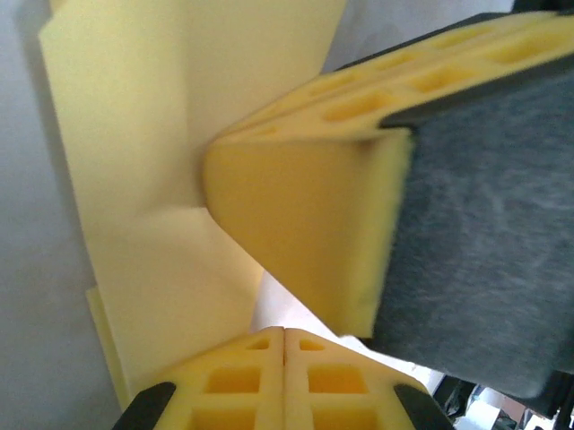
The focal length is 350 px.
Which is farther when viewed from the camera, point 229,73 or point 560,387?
point 560,387

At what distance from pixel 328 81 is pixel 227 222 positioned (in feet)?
0.12

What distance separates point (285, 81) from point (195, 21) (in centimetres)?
2.5

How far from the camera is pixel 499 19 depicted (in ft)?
0.23

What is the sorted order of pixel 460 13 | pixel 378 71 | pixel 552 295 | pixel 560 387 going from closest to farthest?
pixel 552 295 → pixel 378 71 → pixel 460 13 → pixel 560 387

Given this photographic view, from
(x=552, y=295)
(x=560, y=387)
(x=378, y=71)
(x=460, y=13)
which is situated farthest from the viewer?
(x=560, y=387)

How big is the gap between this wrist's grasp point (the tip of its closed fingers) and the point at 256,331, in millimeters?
9

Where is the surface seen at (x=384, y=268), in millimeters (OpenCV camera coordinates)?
(14, 7, 47)

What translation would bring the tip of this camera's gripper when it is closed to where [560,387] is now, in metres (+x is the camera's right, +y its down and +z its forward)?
(0.226, 0.104, 0.190)

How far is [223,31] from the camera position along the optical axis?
2.55 inches

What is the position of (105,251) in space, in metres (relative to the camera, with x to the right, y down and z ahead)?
(-0.030, 0.006, 0.061)

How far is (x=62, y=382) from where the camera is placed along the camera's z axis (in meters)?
0.06

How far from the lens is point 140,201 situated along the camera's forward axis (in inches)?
2.48

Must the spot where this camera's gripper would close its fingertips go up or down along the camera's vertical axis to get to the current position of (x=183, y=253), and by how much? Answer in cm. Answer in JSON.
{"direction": "up", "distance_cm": 2.7}

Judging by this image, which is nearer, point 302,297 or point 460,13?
point 302,297

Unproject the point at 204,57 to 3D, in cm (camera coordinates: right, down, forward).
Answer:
(-1.4, -2.9, 6.4)

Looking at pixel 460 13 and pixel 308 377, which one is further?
pixel 460 13

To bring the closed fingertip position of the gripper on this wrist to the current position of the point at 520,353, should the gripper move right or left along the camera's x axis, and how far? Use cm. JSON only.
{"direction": "right", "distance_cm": 3.6}

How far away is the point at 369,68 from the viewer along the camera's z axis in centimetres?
7.2

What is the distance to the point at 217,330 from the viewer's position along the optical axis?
0.09m

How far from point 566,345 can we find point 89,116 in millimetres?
81

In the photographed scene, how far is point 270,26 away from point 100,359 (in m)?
0.07

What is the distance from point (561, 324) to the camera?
0.164 feet

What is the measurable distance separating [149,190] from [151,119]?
12 mm

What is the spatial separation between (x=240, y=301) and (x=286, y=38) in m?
0.06

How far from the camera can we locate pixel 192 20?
6.0 cm

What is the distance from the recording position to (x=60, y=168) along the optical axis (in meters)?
0.05
